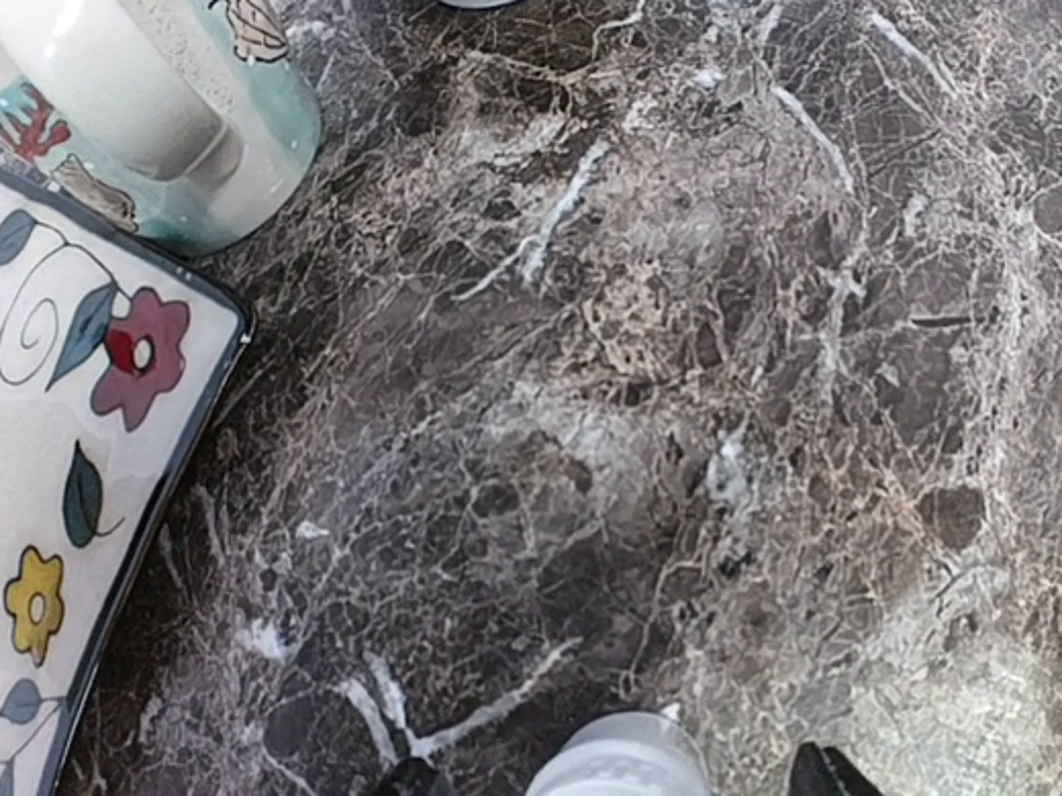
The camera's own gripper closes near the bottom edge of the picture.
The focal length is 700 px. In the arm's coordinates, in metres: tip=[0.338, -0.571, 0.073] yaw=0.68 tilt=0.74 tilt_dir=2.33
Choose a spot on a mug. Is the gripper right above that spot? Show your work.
Mug: pixel (129, 56)
Spot straight below the gripper: (622, 788)
Error right in the picture ≈ -0.067 m
Error up in the picture ≈ 0.100 m
Picture right, in the arm's axes = (cos(yaw), sin(yaw)) = (cos(0.68), sin(0.68)) = (0.778, 0.629)
Picture up, in the arm's axes = (-sin(yaw), cos(yaw)) = (-0.629, 0.778)
Move = error right × picture right + error up × picture up = -0.067 × (0.778, 0.629) + 0.100 × (-0.629, 0.778) = (-0.115, 0.036) m
Goal = tip + move = (0.338, -0.571) + (-0.115, 0.036) = (0.223, -0.535) m
Distance to move = √((-0.115)² + 0.036²) = 0.121 m
Lined up (within 0.02 m)? 0.121 ≥ 0.02, so no
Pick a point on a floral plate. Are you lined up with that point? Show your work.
Floral plate: pixel (103, 347)
Spot straight below the gripper: (622, 788)
Error right in the picture ≈ -0.155 m
Error up in the picture ≈ 0.098 m
Picture right, in the arm's axes = (cos(yaw), sin(yaw)) = (cos(0.68), sin(0.68)) = (0.778, 0.629)
Picture up, in the arm's axes = (-sin(yaw), cos(yaw)) = (-0.629, 0.778)
Move = error right × picture right + error up × picture up = -0.155 × (0.778, 0.629) + 0.098 × (-0.629, 0.778) = (-0.182, -0.021) m
Goal = tip + move = (0.338, -0.571) + (-0.182, -0.021) = (0.156, -0.592) m
Distance to move = √((-0.182)² + (-0.021)²) = 0.183 m
Lined up (within 0.02 m)? 0.183 ≥ 0.02, so no
